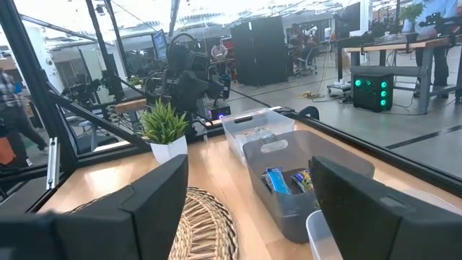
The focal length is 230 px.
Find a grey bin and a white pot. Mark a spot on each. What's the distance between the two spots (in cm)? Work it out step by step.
Grey bin: pixel (291, 208), depth ≈ 28.9 cm
White pot: pixel (166, 152), depth ≈ 57.4 cm
Offset in the image plane ≈ 23.6 cm
Depth offset = 57.4 - 28.9 = 28.5 cm
Total distance = √(offset in the image plane² + depth offset²) = √(23.6² + 28.5²) = 37.0 cm
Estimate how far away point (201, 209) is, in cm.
40.4
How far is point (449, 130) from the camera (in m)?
2.413
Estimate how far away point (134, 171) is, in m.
0.611
